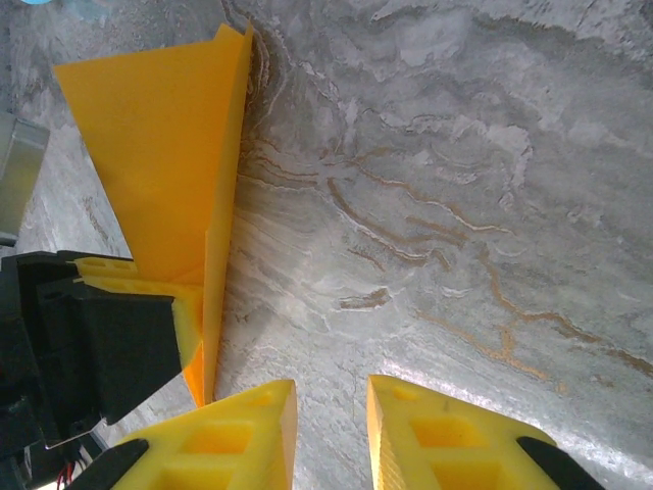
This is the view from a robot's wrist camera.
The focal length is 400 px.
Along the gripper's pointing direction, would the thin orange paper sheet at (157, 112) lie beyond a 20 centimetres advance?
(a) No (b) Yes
a

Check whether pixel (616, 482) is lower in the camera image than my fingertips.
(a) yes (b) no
a

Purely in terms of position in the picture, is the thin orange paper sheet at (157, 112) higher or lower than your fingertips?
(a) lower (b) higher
b

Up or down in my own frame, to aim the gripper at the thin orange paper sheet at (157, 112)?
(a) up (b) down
a

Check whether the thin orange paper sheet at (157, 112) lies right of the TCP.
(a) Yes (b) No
b

